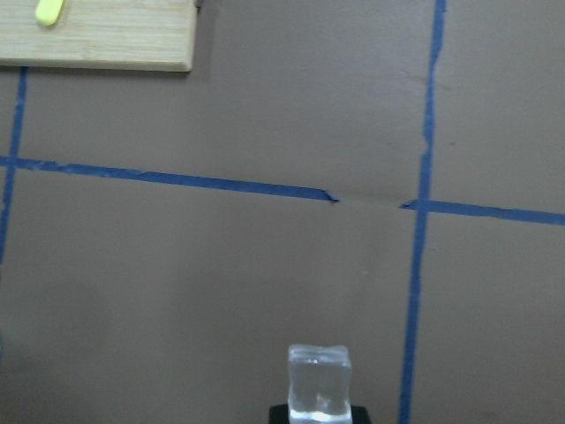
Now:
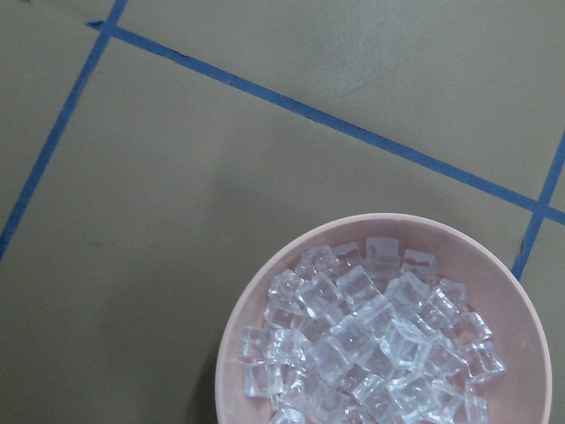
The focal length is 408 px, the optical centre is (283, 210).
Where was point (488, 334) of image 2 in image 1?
out of view
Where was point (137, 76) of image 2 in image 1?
[467, 242]
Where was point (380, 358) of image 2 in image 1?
out of view
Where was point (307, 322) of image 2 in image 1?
out of view
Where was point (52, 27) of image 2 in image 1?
[371, 220]
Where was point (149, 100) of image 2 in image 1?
[488, 261]
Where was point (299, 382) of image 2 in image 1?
out of view
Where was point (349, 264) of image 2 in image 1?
out of view
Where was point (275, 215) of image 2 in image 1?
out of view
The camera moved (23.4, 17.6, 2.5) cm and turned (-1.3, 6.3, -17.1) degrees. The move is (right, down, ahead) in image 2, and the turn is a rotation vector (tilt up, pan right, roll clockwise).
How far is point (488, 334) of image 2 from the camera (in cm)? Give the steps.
In image 1: out of view, so can't triangulate
Depth by eye ≈ 29.0 cm
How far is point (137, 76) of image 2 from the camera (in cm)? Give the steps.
In image 1: (467, 242)
Lens distortion: small
Corrected for the turn = (467, 242) rotated by (1.3, -6.3, 17.1) degrees = (400, 276)
Parallax in x = 400 - 137 = 263 px
Pixels from centre = 400 - 283 = 117 px
Depth = (focal length · move right - pixels from centre · move ahead) / parallax = (408 · 23.4 - 117 · 2.5) / 263 = (9547.2 - 292.5) / 263 = 9254.7 / 263 = 35.2 cm
